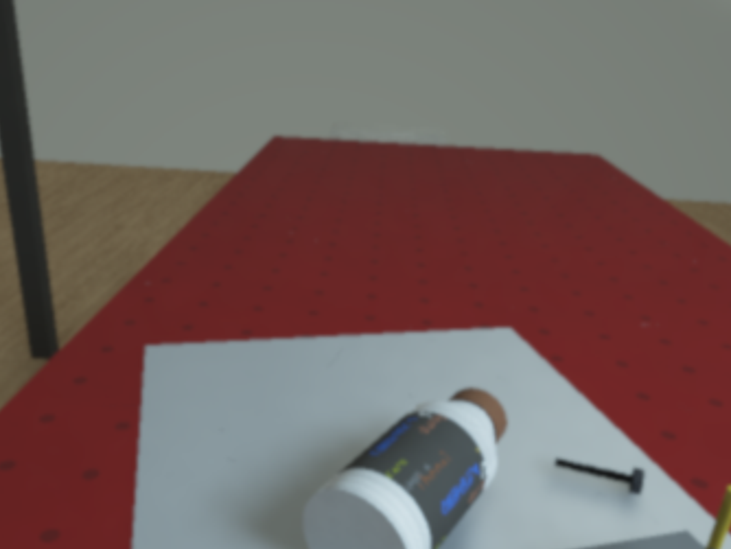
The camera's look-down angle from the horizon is 20°.
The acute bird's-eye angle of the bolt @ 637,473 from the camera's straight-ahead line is 75°.
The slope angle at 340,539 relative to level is 90°.
